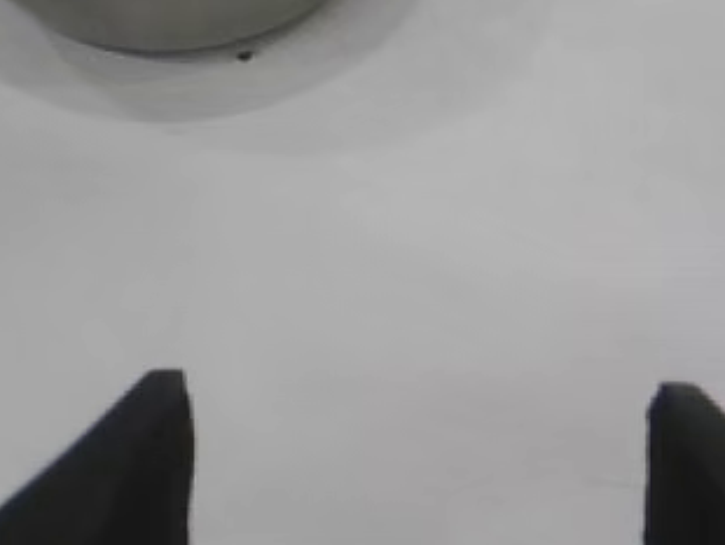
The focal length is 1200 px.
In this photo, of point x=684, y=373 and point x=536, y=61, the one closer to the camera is point x=684, y=373.
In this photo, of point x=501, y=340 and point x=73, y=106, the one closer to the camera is point x=501, y=340.
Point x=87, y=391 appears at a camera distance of 0.389m.
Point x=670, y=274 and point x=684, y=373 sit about 0.037m from each other.
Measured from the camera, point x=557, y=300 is 0.398m away.
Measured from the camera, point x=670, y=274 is 0.402m away.
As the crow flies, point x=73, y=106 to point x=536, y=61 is 0.177m.
